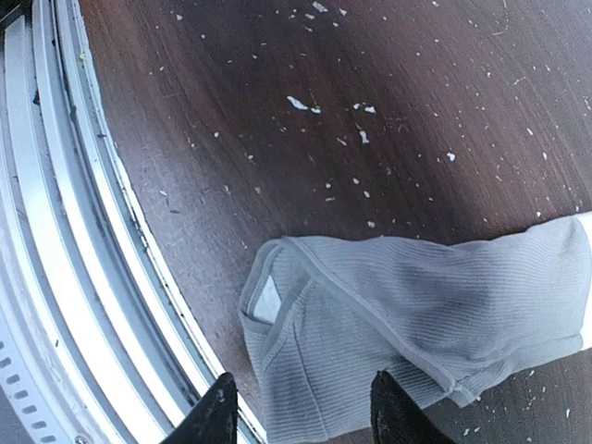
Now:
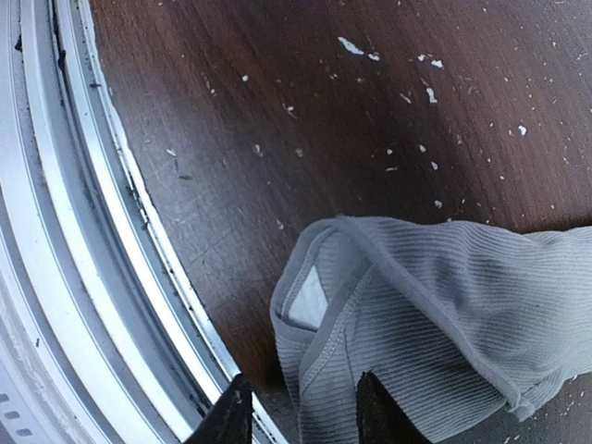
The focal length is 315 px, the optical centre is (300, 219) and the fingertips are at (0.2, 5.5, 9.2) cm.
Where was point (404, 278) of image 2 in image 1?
[332, 281]
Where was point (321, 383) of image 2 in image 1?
[277, 364]
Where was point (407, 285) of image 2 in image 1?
[335, 286]
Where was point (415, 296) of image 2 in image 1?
[343, 294]
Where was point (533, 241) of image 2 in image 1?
[457, 250]
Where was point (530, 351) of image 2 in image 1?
[459, 342]
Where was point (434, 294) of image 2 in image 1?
[359, 294]
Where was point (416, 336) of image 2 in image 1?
[353, 330]
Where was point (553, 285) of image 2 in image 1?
[473, 285]
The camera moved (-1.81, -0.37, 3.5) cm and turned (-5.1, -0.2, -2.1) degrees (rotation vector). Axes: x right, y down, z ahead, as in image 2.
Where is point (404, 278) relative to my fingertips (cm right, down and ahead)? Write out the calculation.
In image 1: (332, 281)
Lens distortion: small
Without the rotation = (332, 281) rotated by (5.1, 0.2, 2.1) degrees = (331, 253)
Shift in x = 331 - 404 = -73 px
Pixels from centre = 331 - 300 = 31 px
Depth = (focal length * move right - pixels from centre * move ahead) / shift = (315 * (-1.81) - 31 * 3.5) / (-73) = (-570.15 - 108.5) / (-73) = -678.65 / (-73) = 9.3 cm
Right of the camera = (x - centre x) * depth / focal length = (404 - 300) * 9.3 / 315 = 3.1 cm
Down from the camera = (y - centre y) * depth / focal length = (278 - 219) * 9.3 / 315 = 1.7 cm
From the fingertips = (right, down, depth) - fingertips = (3.1, 1.7, 9.3) - (0.2, 5.5, 9.2) = (2.9, -3.8, 0.1) cm
Between the fingers? no
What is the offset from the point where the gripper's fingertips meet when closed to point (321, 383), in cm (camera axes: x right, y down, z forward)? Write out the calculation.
In image 1: (277, 364)
Lens distortion: significant, but it mostly cancels in the depth
Without the rotation = (277, 364) rotated by (5.1, 0.2, 2.1) degrees = (274, 330)
Shift in y = 330 - 383 = -53 px
Pixels from centre = 330 - 219 = 111 px
Depth = (focal length * move down - pixels from centre * move ahead) / shift = (315 * (-0.37) - 111 * 3.5) / (-53) = (-116.55 - 388.5) / (-53) = -505.05 / (-53) = 9.5 cm
Right of the camera ~ 0.7 cm
Down from the camera ~ 5.5 cm
From the fingertips = (right, down, depth) - fingertips = (0.7, 5.5, 9.5) - (0.2, 5.5, 9.2) = (0.5, 0.0, 0.3) cm
Between the fingers? yes
